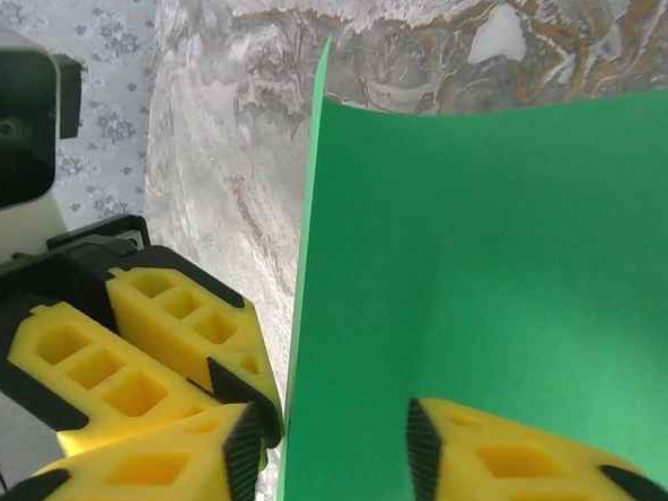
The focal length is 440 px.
Depth of pixel (296, 178) from the viewer? Report lengths in cm. Roughly is fine.
25 cm
Depth of pixel (429, 134) from the viewer? Report lengths in cm. Roughly is fine.
15 cm
Depth of pixel (28, 207) from the viewer? Report lengths in cm. Roughly is fine.
14 cm
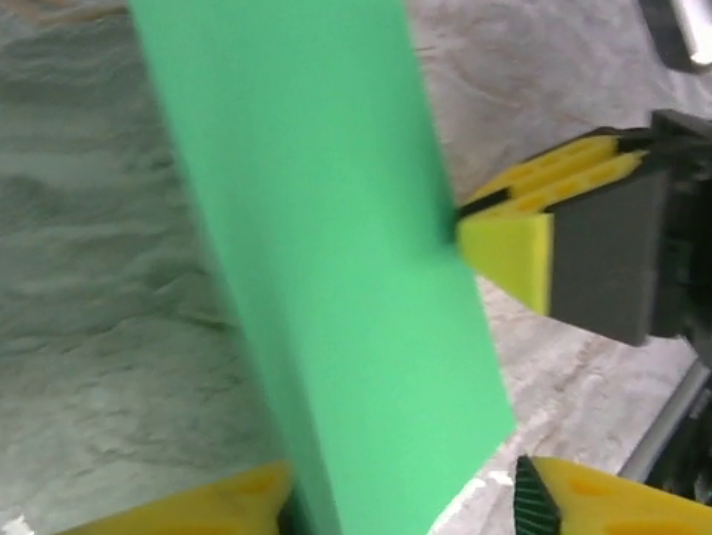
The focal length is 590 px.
Depth of pixel (281, 248) from the viewer? Report lengths in cm. Roughly is fine.
16 cm
Depth of pixel (522, 428) from the viewer? Report lengths in cm. Roughly is fine.
25 cm
Depth of pixel (143, 138) from the viewer? Report lengths in cm. Roughly is fine.
14 cm
